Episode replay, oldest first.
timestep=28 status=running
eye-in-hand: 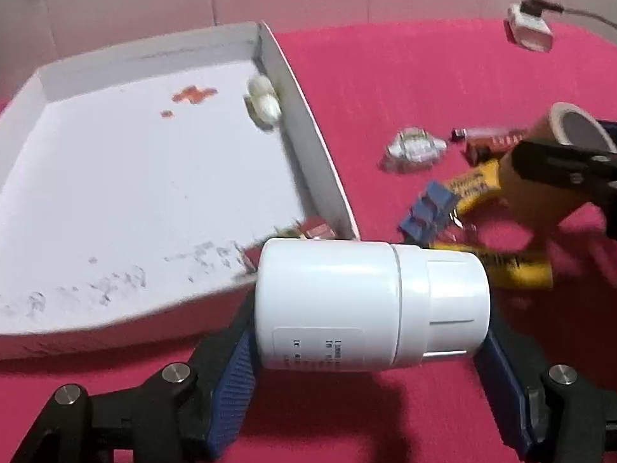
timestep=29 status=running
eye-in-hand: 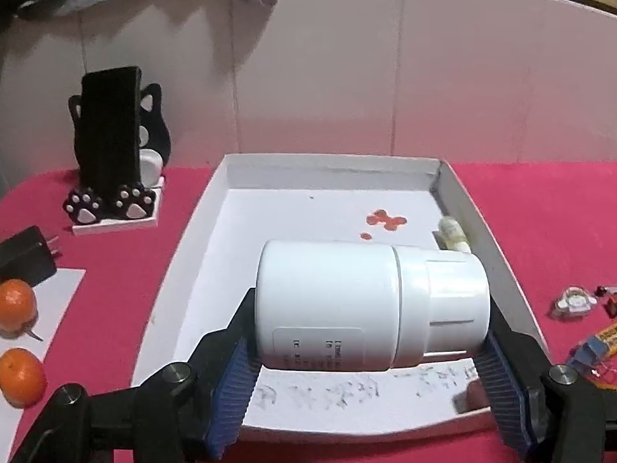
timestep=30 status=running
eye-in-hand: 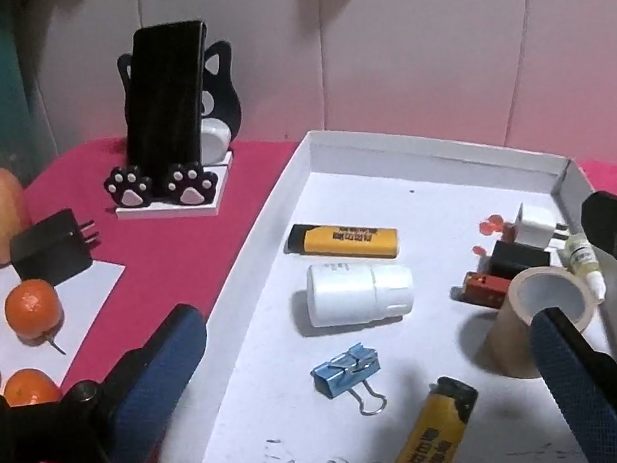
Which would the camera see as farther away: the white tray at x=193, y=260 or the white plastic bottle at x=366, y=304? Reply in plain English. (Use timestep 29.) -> Comparing the white plastic bottle at x=366, y=304 and the white tray at x=193, y=260, the more distant object is the white tray.
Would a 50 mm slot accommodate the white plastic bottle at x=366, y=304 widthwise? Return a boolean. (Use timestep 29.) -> True
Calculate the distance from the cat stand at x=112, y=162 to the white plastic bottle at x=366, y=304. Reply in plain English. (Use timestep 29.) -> The straight-line distance between the cat stand at x=112, y=162 and the white plastic bottle at x=366, y=304 is 368 mm.
